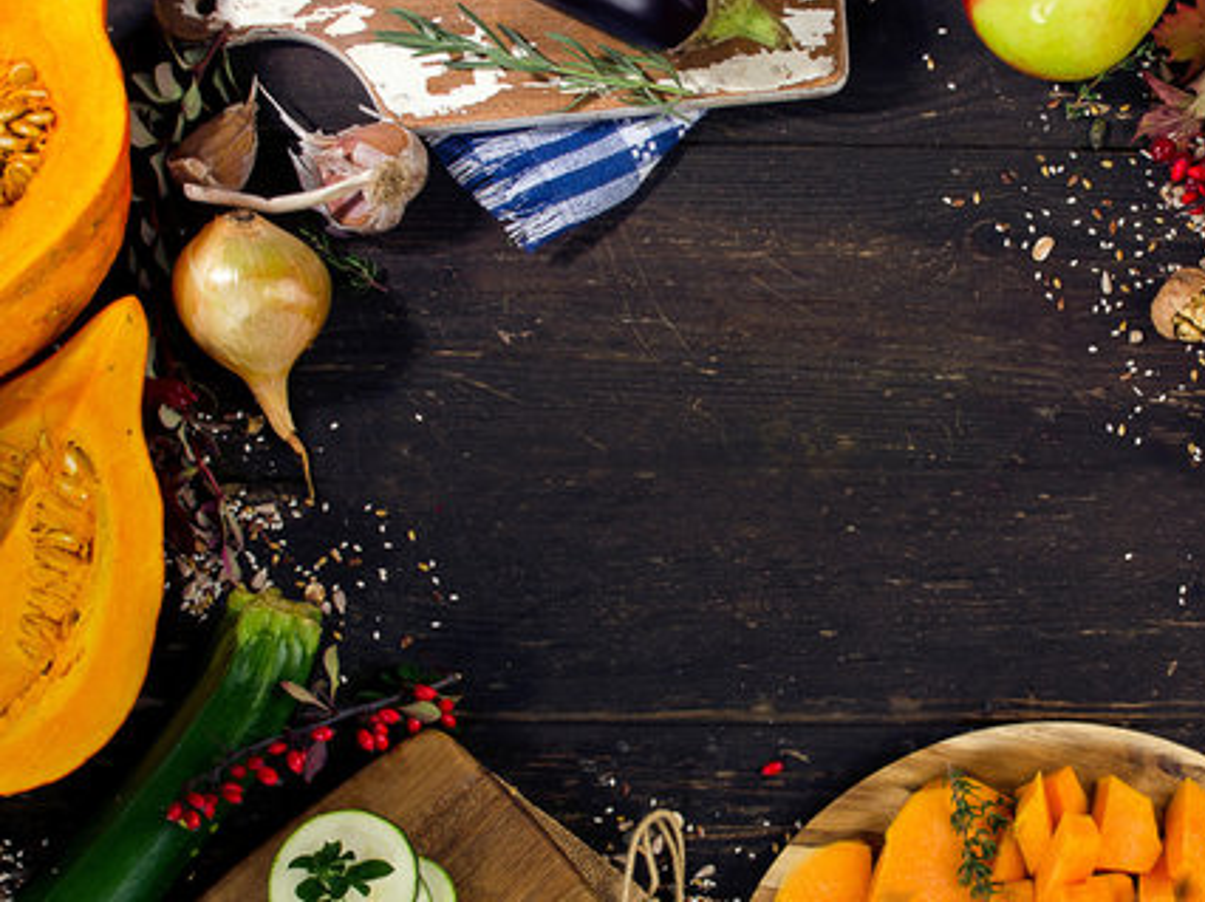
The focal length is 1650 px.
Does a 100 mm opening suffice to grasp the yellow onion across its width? Yes
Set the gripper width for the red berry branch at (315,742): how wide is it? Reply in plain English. Probably around 36 mm.
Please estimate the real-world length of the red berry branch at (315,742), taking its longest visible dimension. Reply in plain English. 135 mm end to end.
